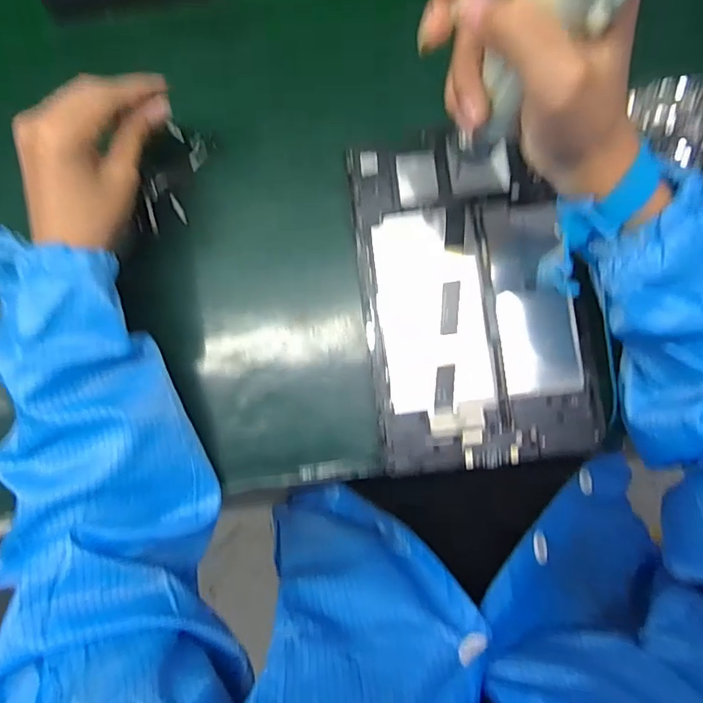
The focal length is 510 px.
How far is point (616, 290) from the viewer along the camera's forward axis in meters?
0.271

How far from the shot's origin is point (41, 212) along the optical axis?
0.322m

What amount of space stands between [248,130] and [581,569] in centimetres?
48.2

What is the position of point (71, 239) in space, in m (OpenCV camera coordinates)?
(-0.173, -0.070, 0.319)

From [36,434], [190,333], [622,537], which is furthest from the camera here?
[622,537]

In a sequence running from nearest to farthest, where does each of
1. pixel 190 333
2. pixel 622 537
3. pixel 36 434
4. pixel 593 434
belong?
pixel 36 434, pixel 593 434, pixel 190 333, pixel 622 537

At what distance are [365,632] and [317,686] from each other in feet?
0.173

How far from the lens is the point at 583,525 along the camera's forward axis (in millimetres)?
483

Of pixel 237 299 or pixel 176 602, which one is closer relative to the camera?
pixel 176 602

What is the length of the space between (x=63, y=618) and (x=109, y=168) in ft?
0.917

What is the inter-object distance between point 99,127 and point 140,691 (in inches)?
12.96

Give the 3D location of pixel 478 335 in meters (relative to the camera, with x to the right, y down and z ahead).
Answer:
(0.089, -0.011, 0.362)

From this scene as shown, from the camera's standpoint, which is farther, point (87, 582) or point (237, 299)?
point (237, 299)

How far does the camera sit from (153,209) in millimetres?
418

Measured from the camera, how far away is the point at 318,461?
39.8 centimetres

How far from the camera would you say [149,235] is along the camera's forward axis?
0.418m

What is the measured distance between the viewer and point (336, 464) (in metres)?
0.395

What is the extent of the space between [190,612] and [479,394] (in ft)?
0.812

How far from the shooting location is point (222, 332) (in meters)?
0.467

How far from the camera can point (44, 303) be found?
0.314 meters

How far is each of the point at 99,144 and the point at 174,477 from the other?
229 mm

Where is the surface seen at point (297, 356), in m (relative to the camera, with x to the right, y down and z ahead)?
(-0.043, 0.004, 0.406)
